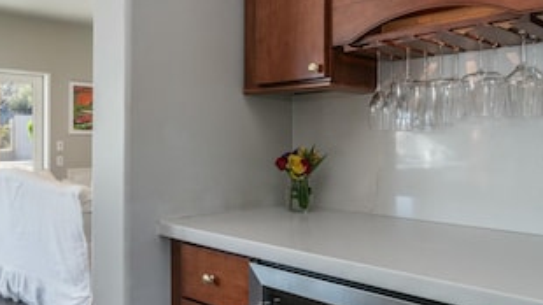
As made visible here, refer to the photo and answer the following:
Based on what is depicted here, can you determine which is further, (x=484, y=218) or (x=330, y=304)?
(x=484, y=218)

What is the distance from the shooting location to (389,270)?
1135 mm

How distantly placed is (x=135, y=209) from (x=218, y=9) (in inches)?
29.5

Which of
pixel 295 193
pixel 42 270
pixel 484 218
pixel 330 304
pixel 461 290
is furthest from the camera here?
pixel 42 270

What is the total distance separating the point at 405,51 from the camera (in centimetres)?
166

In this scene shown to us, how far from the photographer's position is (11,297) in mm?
3684

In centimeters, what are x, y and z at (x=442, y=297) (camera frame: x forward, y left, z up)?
(105, -33, -28)

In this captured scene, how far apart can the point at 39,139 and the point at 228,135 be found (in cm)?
519

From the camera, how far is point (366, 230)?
1.59m

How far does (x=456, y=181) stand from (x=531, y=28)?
0.53 m

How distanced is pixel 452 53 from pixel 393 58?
0.20 metres

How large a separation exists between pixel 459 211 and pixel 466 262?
1.65ft

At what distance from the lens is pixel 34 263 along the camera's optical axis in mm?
3443

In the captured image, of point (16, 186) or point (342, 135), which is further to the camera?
point (16, 186)

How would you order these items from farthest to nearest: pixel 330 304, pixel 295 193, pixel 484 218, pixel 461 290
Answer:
pixel 295 193 → pixel 484 218 → pixel 330 304 → pixel 461 290

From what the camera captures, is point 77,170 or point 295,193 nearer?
point 295,193

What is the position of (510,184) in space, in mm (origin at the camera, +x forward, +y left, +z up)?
(1564, -691, -93)

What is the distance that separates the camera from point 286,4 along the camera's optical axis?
1754 mm

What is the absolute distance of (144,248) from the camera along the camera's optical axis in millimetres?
1648

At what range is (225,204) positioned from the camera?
6.14 feet

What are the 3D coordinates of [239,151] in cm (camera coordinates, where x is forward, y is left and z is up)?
(193, 12, 0)

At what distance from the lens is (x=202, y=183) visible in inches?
71.2

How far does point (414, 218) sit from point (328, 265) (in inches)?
25.3
